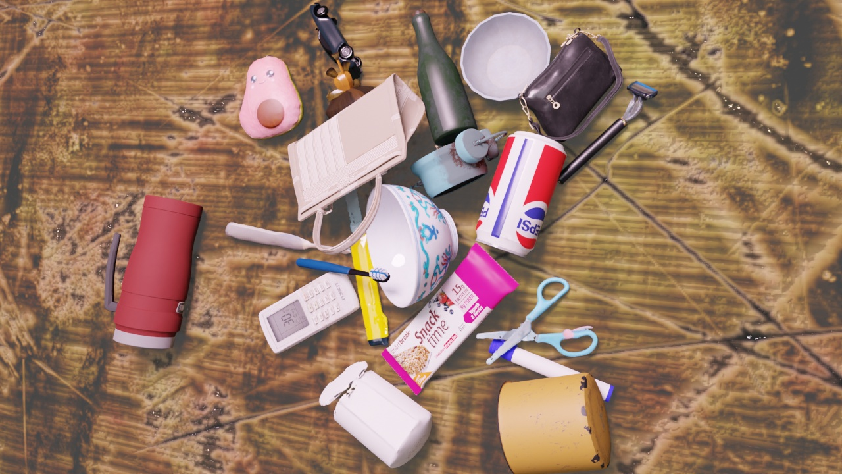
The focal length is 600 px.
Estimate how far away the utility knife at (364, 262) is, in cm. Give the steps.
Edge pixels: (349, 193), (380, 345)
Real size across the line of sight ≈ 19.8 cm
Apparent size = sqrt((380 - 349)^2 + (345 - 193)^2) = 155 px
Depth = focal length * real size / apparent size = 600 * 19.8 / 155 = 76.6 cm
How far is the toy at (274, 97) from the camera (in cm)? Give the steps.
Edge pixels: (270, 55), (270, 137)
Real size across the line of sight ≈ 11.1 cm
Apparent size = 137 - 55 = 82 px
Depth = focal length * real size / apparent size = 600 * 11.1 / 82 = 81.2 cm
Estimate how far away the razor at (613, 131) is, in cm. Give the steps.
Edge pixels: (647, 85), (558, 182)
Real size across the line of sight ≈ 15.1 cm
Apparent size = sqrt((647 - 558)^2 + (182 - 85)^2) = 132 px
Depth = focal length * real size / apparent size = 600 * 15.1 / 132 = 68.6 cm
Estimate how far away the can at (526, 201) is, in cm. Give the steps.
Edge pixels: (541, 135), (500, 249)
Real size across the line of sight ≈ 13.9 cm
Apparent size = sqrt((541 - 500)^2 + (249 - 135)^2) = 121 px
Depth = focal length * real size / apparent size = 600 * 13.9 / 121 = 68.9 cm
